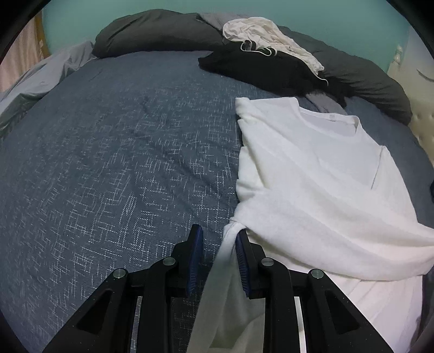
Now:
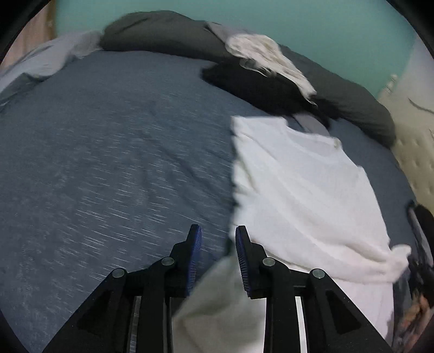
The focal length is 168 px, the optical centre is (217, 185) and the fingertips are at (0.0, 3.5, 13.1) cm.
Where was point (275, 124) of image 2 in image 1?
[287, 105]
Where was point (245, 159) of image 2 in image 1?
[254, 143]
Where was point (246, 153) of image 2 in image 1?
[254, 135]
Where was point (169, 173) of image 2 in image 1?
[161, 174]
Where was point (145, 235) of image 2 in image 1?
[134, 251]
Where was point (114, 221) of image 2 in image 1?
[101, 235]
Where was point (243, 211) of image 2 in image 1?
[249, 204]
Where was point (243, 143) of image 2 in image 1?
[250, 126]
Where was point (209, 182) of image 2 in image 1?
[208, 178]
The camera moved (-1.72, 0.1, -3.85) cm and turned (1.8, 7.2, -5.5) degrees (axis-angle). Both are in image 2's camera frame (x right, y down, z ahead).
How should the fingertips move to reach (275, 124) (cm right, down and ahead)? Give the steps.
In image 1: (287, 105)
Lens distortion: too large to triangulate
Depth by eye ≈ 30.5 cm
Right of the camera ≈ 11.7 cm
Down from the camera ≈ -12.1 cm
Offset = (right, down, depth) - fingertips = (11.7, -12.1, 30.5) - (0.0, 3.5, 13.1) = (11.7, -15.6, 17.4) cm
Would closing now pinch that exact spot? no
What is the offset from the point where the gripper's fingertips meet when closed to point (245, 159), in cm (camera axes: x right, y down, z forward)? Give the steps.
In image 1: (254, 143)
Lens distortion: small
With the camera's turn undone = (254, 143) rotated by (-1.8, -7.2, 5.5) degrees = (236, 152)
Shift in x = 236 - 245 = -9 px, too small to triangulate
Depth by eye ≈ 22.0 cm
Right of the camera = (x - centre x) · depth / focal length = (245 - 217) · 22.0 / 168 = 3.7 cm
Down from the camera = (y - centre y) · depth / focal length = (159 - 185) · 22.0 / 168 = -3.4 cm
Offset = (right, down, depth) - fingertips = (3.7, -3.4, 22.0) - (0.0, 3.5, 13.1) = (3.7, -6.9, 8.9) cm
Would closing now pinch that exact spot? no
